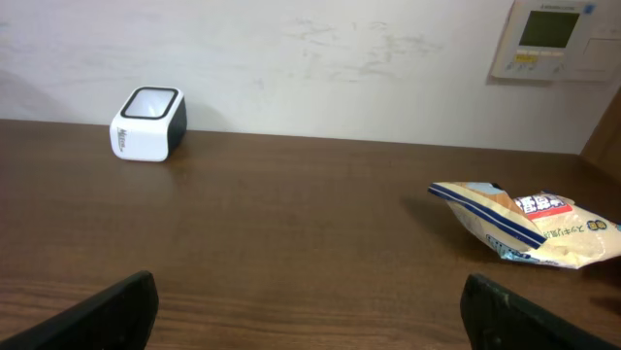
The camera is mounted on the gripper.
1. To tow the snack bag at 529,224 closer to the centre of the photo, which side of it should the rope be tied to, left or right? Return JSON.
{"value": "left"}
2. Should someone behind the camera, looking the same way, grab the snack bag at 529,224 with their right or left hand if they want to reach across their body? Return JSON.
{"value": "left"}
